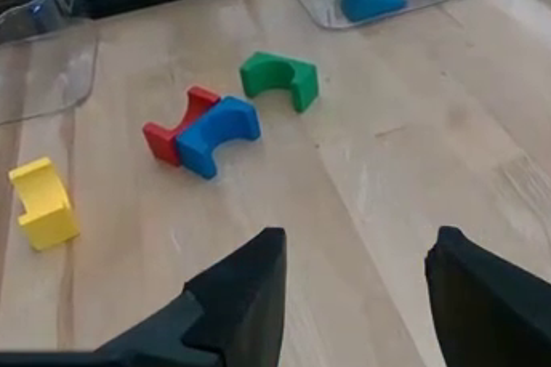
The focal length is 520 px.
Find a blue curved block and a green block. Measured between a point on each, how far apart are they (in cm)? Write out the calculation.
Blue curved block: at (226, 122), depth ~ 40.7 cm
Green block: at (269, 72), depth ~ 45.0 cm
Offset across the image ~ 5.5 cm
Depth offset = 45.0 - 40.7 = 4.3 cm
Total distance = sqrt(offset across the image**2 + depth offset**2) = sqrt(5.5**2 + 4.3**2) = 7.0 cm
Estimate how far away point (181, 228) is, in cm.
36.1
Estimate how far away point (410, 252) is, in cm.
32.9
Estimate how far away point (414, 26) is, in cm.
51.6
